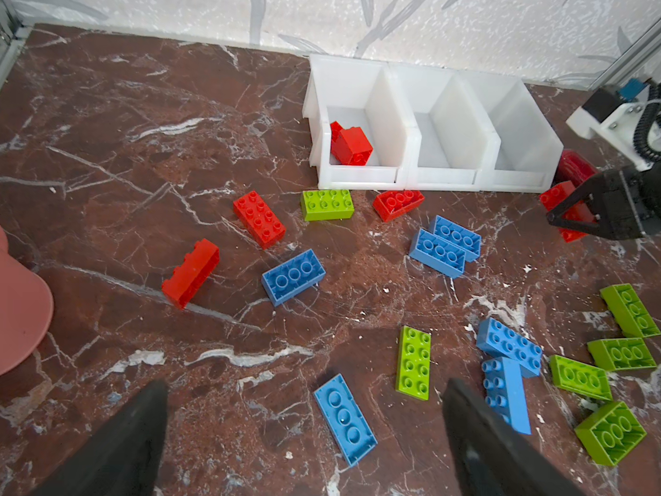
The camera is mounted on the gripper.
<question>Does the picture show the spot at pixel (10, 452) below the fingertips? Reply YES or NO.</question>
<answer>YES</answer>
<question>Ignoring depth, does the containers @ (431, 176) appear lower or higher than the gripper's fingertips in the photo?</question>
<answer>higher</answer>
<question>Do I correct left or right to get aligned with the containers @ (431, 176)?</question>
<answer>right</answer>
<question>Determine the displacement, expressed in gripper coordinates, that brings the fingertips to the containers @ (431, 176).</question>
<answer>right 7.1 in, then down 2.4 in, then forward 13.8 in</answer>
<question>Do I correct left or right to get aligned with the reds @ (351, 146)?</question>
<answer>right</answer>
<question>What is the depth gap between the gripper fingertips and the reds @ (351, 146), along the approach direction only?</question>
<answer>about 13.4 in</answer>
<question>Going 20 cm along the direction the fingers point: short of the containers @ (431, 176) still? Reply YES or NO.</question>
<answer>YES</answer>
